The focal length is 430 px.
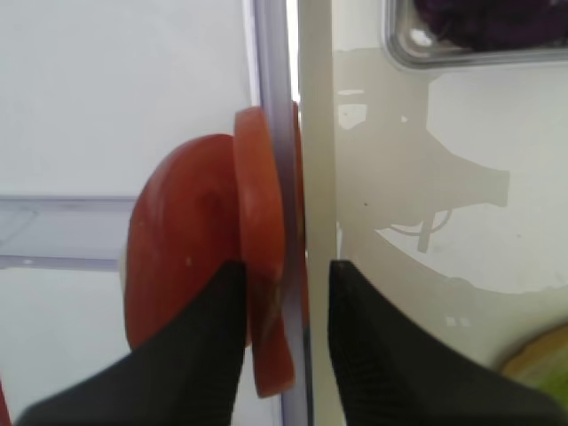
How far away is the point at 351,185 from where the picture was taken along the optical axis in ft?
0.545

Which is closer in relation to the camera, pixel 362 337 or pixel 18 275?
pixel 362 337

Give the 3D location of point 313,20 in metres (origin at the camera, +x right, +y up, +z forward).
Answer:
(0.010, 0.060, 0.152)

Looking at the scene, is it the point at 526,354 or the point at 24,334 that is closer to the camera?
the point at 526,354

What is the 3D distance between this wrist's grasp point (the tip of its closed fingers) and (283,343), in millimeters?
16

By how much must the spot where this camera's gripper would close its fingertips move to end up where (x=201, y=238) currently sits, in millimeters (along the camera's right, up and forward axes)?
(-25, 15, 5)

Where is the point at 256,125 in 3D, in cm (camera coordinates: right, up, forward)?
(-0.8, 1.8, 11.6)

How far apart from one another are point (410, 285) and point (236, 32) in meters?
0.118

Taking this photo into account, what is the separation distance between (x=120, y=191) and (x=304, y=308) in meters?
0.094

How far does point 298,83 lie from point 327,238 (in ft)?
0.199

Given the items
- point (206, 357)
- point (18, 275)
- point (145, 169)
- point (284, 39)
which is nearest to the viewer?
point (206, 357)

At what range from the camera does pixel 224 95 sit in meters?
0.170

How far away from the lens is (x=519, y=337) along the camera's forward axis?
6.54 inches

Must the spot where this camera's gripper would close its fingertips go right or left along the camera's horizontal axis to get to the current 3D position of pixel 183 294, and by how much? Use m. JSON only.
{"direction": "left", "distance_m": 0.030}

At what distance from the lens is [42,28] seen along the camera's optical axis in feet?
0.588

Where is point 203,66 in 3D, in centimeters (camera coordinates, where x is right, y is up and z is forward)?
(-3.2, 4.9, 16.9)

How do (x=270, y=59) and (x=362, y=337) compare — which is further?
(x=270, y=59)

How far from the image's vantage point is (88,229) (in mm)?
200

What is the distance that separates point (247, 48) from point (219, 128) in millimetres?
32

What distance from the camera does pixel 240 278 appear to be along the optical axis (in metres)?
0.107

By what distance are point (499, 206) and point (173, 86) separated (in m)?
0.131

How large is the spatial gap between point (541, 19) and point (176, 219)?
0.103 meters

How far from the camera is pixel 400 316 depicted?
0.284ft

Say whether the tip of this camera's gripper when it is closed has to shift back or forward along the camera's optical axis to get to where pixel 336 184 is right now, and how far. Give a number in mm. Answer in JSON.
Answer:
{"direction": "forward", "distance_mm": 46}

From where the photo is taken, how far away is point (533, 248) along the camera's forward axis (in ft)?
0.515

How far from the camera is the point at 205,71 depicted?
16.9cm

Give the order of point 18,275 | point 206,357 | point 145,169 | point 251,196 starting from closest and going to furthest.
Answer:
point 206,357 → point 251,196 → point 145,169 → point 18,275
